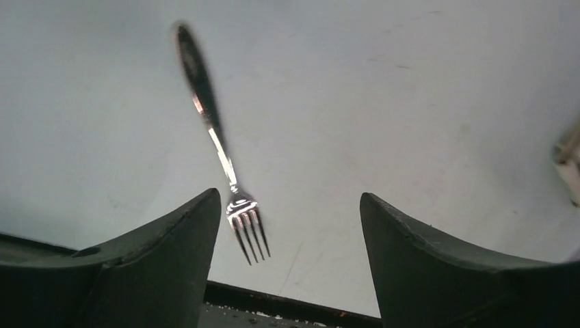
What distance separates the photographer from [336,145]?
0.858 feet

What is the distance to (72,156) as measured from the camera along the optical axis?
0.185 metres

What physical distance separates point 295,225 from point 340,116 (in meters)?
0.114

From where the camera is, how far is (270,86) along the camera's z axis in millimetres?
214

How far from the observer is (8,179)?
0.585 feet

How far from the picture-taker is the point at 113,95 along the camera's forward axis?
179 mm

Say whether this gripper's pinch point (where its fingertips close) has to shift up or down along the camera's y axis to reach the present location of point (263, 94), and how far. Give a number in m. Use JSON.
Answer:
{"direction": "up", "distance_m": 0.069}

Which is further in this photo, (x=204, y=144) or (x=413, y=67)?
(x=413, y=67)

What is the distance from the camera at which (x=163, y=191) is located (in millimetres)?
220

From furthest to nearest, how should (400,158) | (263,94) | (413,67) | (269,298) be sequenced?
1. (269,298)
2. (400,158)
3. (413,67)
4. (263,94)

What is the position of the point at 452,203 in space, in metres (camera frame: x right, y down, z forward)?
(0.206, 0.050, 0.375)

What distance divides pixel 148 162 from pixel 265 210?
0.347ft

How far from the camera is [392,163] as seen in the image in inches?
11.76

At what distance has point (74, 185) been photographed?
194 millimetres

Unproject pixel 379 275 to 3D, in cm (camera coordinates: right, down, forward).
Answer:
(3.6, 4.4, 11.8)

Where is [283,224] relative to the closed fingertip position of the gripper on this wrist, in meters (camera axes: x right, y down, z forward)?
(-0.006, 0.039, 0.131)

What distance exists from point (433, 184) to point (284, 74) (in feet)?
0.760

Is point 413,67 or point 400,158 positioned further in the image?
point 400,158

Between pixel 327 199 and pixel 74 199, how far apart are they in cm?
20.3

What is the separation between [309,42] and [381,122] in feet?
0.341

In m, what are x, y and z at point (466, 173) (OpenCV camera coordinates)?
(0.213, 0.010, 0.356)

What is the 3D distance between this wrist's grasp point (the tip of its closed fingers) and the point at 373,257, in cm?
4.9

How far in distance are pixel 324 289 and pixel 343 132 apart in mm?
204

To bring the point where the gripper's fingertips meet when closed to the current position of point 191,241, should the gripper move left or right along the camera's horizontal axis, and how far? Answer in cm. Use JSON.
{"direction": "left", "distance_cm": 3.6}

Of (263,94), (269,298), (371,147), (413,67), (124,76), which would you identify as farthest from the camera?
(269,298)

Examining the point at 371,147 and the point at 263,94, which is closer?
the point at 263,94

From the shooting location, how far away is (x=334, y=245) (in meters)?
0.324
